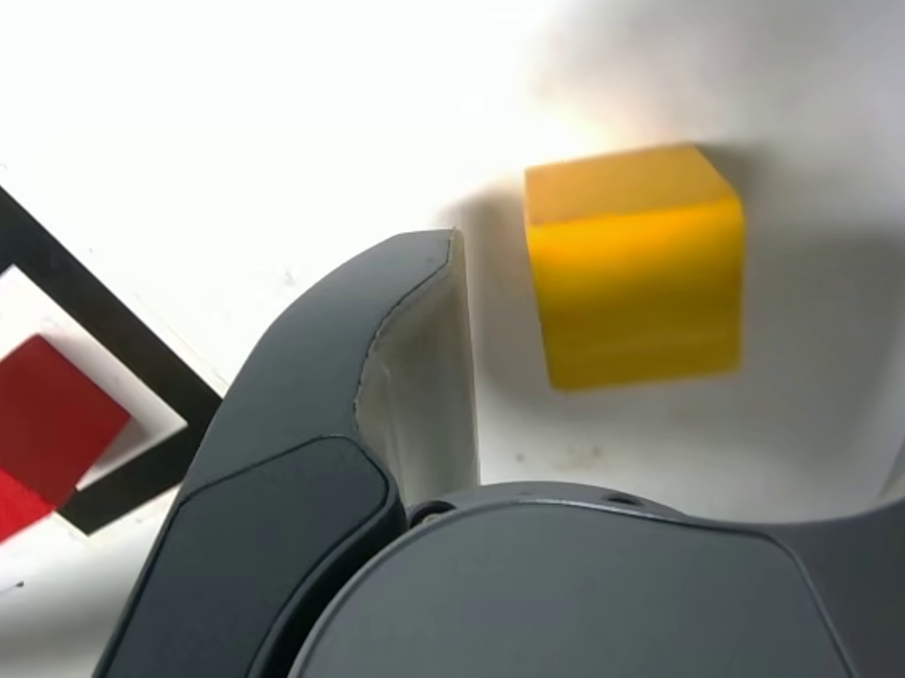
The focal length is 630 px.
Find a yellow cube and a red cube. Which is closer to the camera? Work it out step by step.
Yellow cube: at (638, 270), depth ≈ 12.3 cm
Red cube: at (21, 446), depth ≈ 17.3 cm
Comparison: 12.3 < 17.3
Closer to the camera: yellow cube
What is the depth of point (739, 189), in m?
0.15
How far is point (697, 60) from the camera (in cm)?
14.0
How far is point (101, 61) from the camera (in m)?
0.15
